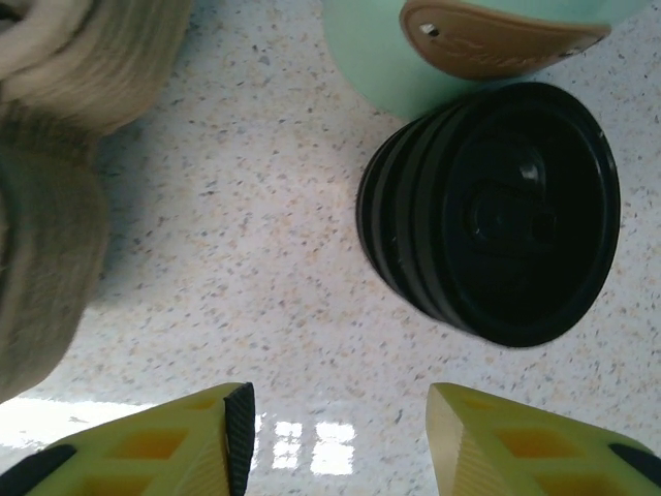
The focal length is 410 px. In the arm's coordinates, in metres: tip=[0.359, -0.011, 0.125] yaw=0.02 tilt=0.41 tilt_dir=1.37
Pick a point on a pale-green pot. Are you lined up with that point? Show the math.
Pale-green pot: pixel (392, 52)
Spot straight below the gripper: (315, 306)
Offset right in the image ≈ 0.026 m
Offset up in the image ≈ 0.100 m
Image right, in the arm's axes = (cos(yaw), sin(yaw)) = (cos(0.02), sin(0.02)) = (1.000, 0.020)
Image up, in the arm's axes = (-sin(yaw), cos(yaw)) = (-0.020, 1.000)
Move = offset right × image right + offset up × image up = 0.026 × (1.000, 0.020) + 0.100 × (-0.020, 1.000) = (0.024, 0.101) m
New position = tip + move = (0.359, -0.011) + (0.024, 0.101) = (0.383, 0.090) m
Distance to move = √(0.024² + 0.101²) = 0.104 m
Lined up (within 0.02 m)? 0.104 ≥ 0.02, so no
